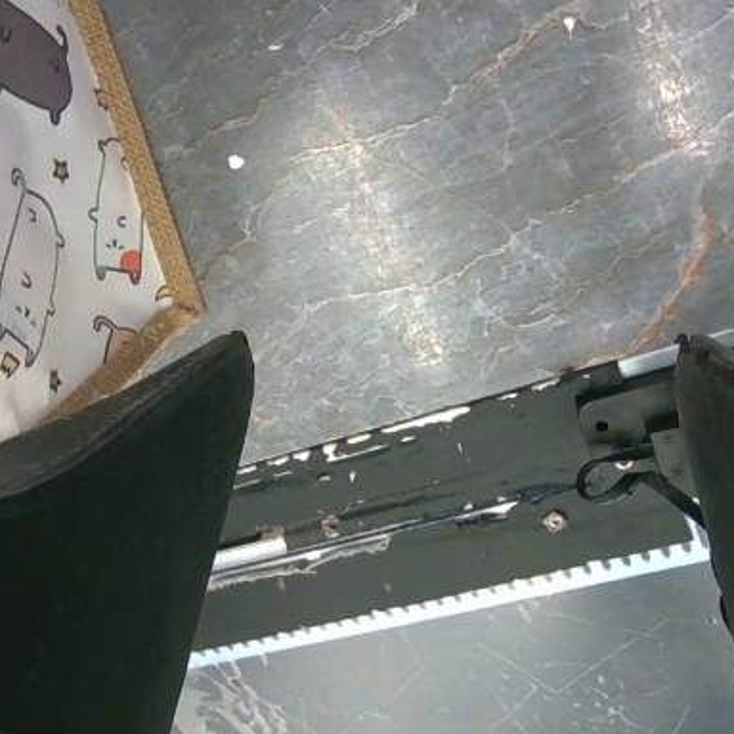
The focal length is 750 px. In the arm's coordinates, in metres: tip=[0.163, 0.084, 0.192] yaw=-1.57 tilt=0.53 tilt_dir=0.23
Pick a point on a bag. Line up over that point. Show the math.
Bag: pixel (25, 276)
Going straight down, the gripper lands at: (522, 160)
Gap right in the picture ≈ -0.161 m
Gap up in the picture ≈ -0.021 m
Picture right, in the arm's axes = (cos(yaw), sin(yaw)) = (cos(-1.57), sin(-1.57)) = (0.001, -1.000)
Picture up, in the arm's axes = (-sin(yaw), cos(yaw)) = (1.000, 0.001)
Move = gap right * picture right + gap up * picture up = -0.161 * (0.001, -1.000) + (-0.021) * (1.000, 0.001) = (-0.021, 0.161) m
New position = tip + move = (0.163, 0.084) + (-0.021, 0.161) = (0.142, 0.245) m
Distance to move = sqrt((-0.021)^2 + 0.161^2) = 0.162 m
Lined up before moving (within 0.02 m)? 0.162 >= 0.02, so no
